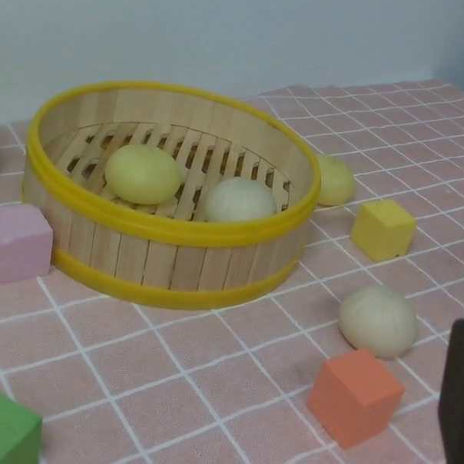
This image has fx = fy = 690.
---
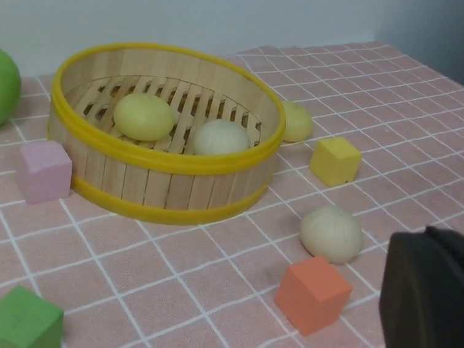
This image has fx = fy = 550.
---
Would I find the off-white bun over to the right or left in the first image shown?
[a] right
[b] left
a
